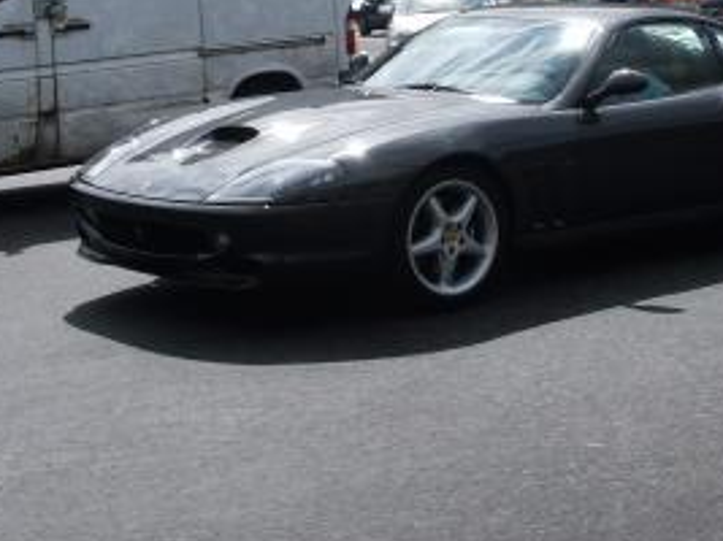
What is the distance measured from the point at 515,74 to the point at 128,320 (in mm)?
2296

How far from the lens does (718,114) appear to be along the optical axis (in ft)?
33.9

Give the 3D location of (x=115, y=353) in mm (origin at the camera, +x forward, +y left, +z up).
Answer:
(8505, 1033, -345)

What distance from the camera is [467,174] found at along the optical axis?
9.17 m

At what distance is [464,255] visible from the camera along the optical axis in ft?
30.3

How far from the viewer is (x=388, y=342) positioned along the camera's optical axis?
338 inches

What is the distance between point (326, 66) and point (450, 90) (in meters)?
4.88

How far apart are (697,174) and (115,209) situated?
3.04m

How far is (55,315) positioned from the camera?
31.2ft

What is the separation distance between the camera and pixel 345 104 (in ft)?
31.9

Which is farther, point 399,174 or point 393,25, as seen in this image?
point 393,25

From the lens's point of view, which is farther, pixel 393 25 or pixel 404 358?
pixel 393 25

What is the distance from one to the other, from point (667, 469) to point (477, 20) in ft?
15.8

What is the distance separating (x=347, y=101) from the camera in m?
9.80

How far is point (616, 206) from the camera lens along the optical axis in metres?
9.83

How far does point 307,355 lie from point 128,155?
1.74 m

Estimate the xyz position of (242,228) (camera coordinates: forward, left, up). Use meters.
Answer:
(8.59, 0.51, 0.18)

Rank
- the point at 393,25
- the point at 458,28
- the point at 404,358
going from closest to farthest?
the point at 404,358
the point at 458,28
the point at 393,25

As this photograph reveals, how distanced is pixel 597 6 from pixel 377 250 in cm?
258

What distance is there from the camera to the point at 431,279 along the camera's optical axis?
911 cm

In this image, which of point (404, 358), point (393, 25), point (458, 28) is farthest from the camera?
point (393, 25)

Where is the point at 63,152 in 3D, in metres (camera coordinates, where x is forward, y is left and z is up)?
(13.52, 2.00, 0.79)
